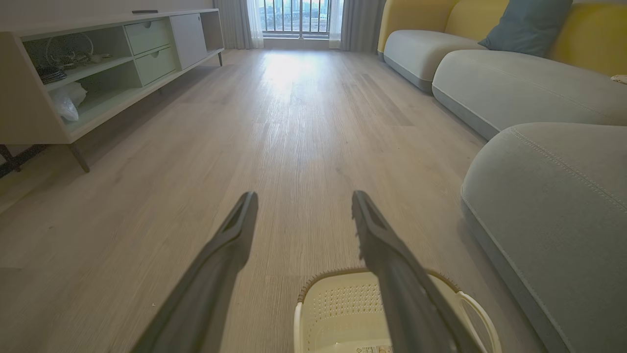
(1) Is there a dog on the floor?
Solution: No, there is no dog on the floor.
(2) Quick one: depth of the basket seen at (343, 309)?
Solution: ~19.3 inches
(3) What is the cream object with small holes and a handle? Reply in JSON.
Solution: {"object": "basket"}
(4) For my depth test, please say which of the teal cushion seen at (524, 24) and the point at (301, 268) is the farther object.
Solution: the teal cushion seen at (524, 24)
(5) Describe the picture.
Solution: A gripper's two dark fingers reach over a living room's wooden floor, with a cabinet on the left, a grey and yellow sofa on the right, and a bright window at the far end.
